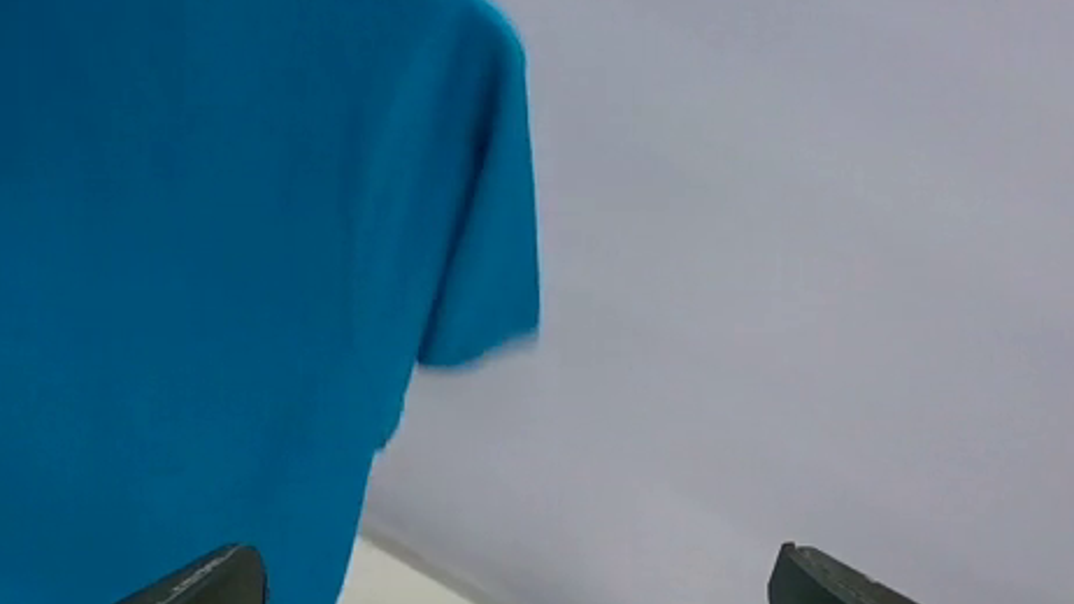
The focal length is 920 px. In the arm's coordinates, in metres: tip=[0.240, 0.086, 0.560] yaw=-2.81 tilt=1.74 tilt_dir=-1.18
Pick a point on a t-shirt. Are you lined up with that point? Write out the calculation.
T-shirt: at (187, 182)
Going straight down, the gripper lands: below the picture
Gap right in the picture ≈ -0.095 m
Gap up in the picture ≈ 0.162 m
Picture right, in the arm's axes = (cos(yaw), sin(yaw)) = (cos(-2.81), sin(-2.81)) = (-0.946, -0.326)
Picture up, in the arm's axes = (-sin(yaw), cos(yaw)) = (0.326, -0.946)
Move = gap right × picture right + gap up × picture up = -0.095 × (-0.946, -0.326) + 0.162 × (0.326, -0.946) = (0.143, -0.122) m
Target = tip + move = (0.240, 0.086) + (0.143, -0.122) = (0.383, -0.036) m
Length of the move = √(0.143² + (-0.122)²) = 0.188 m
Lined up (within 0.02 m)? 0.188 ≥ 0.02, so no
